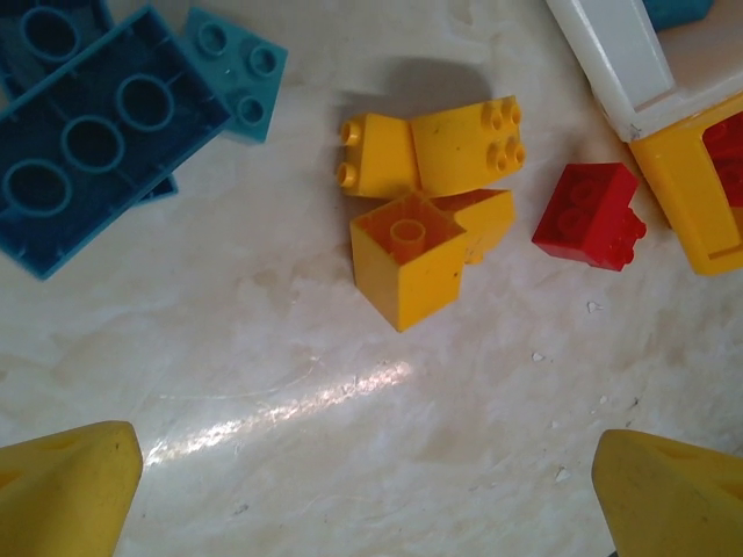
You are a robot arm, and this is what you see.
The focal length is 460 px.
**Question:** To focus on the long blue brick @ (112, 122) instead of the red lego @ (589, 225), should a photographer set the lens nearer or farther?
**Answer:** nearer

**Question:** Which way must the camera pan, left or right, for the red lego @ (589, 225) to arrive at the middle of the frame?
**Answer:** right

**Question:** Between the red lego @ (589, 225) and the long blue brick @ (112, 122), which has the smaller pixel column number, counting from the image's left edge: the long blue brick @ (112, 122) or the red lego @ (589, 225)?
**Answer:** the long blue brick

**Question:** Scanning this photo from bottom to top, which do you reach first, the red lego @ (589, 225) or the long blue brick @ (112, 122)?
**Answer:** the red lego

